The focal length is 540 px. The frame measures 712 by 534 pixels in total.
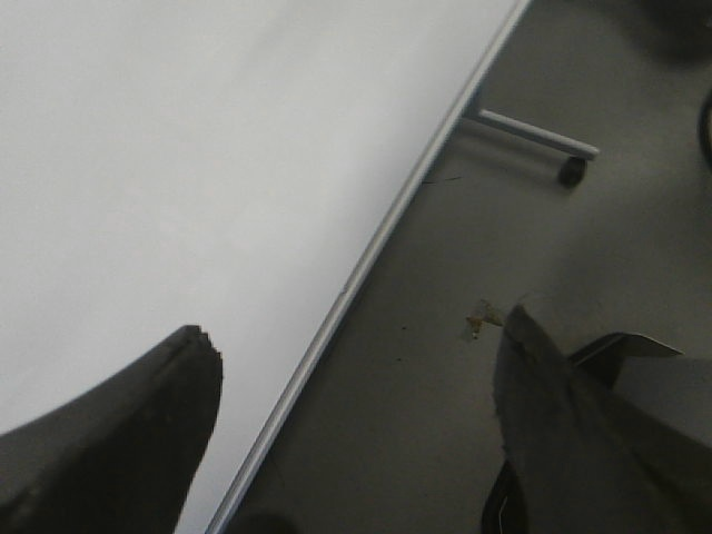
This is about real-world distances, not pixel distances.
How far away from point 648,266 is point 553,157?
314mm

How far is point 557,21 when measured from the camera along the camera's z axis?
55.49 inches

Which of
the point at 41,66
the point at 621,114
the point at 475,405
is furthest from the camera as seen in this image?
the point at 621,114

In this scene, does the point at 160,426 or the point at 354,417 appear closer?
the point at 160,426

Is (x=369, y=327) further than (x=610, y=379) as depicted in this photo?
Yes

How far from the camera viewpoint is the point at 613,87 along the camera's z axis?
130.8 centimetres

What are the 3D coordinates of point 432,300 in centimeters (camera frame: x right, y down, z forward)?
(16.2, 12.7, 117.5)

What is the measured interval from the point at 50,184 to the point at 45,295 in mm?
68

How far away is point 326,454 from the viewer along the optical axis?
108.2cm

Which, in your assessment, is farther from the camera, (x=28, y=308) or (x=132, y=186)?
(x=132, y=186)

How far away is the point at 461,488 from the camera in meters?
1.020

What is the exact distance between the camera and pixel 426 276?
3.925 feet

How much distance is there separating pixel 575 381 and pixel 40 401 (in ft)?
1.154

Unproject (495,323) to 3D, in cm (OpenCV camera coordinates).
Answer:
(28.8, 16.8, 113.7)

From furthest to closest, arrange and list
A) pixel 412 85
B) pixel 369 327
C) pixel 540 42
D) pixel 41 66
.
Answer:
pixel 540 42 → pixel 369 327 → pixel 412 85 → pixel 41 66

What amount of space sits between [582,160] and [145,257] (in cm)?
105.7

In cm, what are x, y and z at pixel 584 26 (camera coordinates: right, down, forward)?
(57.5, -54.5, 138.9)

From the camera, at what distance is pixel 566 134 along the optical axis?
4.202 ft

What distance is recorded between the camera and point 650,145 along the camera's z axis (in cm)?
123.7

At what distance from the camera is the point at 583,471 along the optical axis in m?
0.081

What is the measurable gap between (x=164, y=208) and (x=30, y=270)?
0.089 m

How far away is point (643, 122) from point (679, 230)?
0.893 ft

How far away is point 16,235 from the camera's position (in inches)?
12.64
